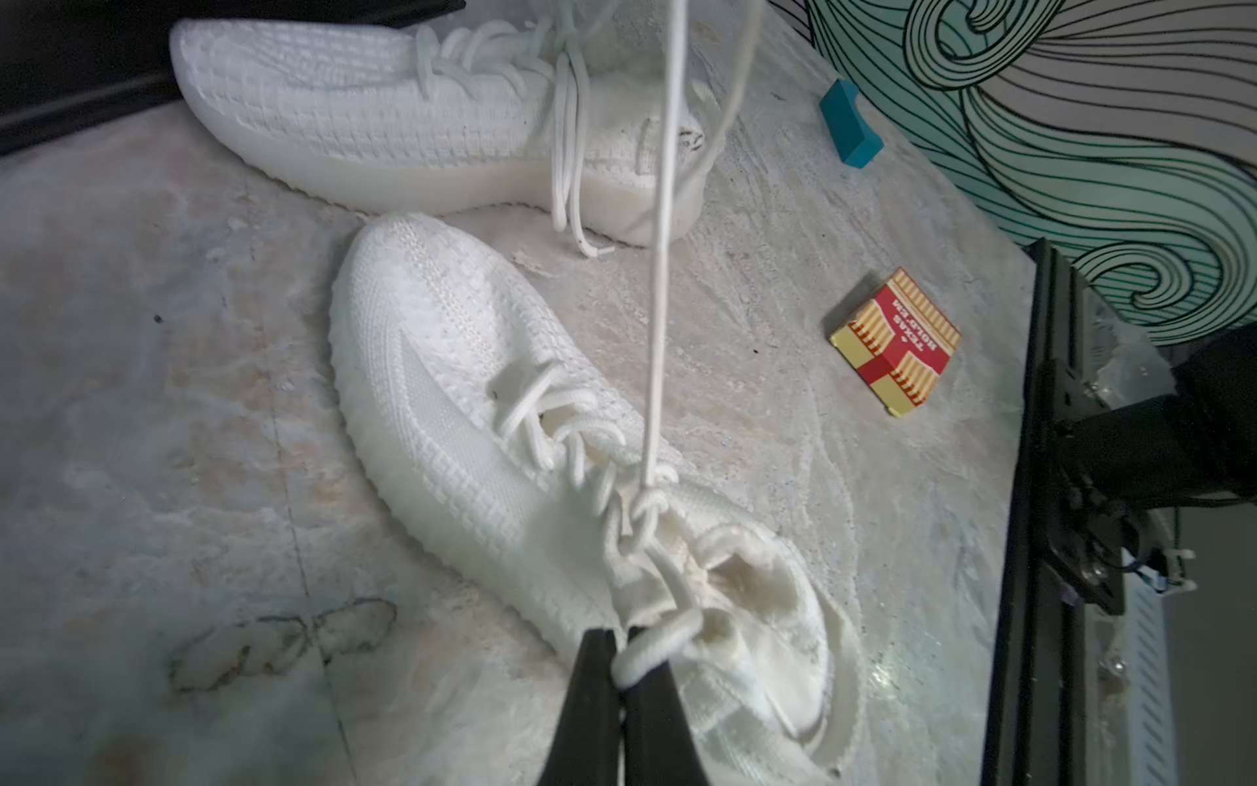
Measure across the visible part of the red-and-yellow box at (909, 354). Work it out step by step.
Real size ≈ 6.7 cm
Edge pixels: (865, 304), (936, 384)
Apparent size = √((936 − 865)² + (384 − 304)²) = 107 px
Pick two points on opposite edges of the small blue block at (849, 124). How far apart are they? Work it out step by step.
Real size ≈ 8.1 cm
Edge pixels: (832, 86), (867, 163)
Apparent size = √((867 − 832)² + (163 − 86)²) = 85 px
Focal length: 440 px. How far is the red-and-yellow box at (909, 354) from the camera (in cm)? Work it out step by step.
Distance from the camera = focal length × real size ÷ apparent size = 440 × 6.7 ÷ 107 = 27.6 cm
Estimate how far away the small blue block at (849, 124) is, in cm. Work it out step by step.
Distance from the camera = focal length × real size ÷ apparent size = 440 × 8.1 ÷ 85 = 41.9 cm
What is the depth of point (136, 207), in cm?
17.0
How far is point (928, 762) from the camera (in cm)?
20.6
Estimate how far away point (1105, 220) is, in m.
0.489
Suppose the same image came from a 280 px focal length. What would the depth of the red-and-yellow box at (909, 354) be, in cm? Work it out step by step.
Distance from the camera = focal length × real size ÷ apparent size = 280 × 6.7 ÷ 107 = 17.5 cm
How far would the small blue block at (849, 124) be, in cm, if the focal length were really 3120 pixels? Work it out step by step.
Distance from the camera = focal length × real size ÷ apparent size = 3120 × 8.1 ÷ 85 = 297.3 cm
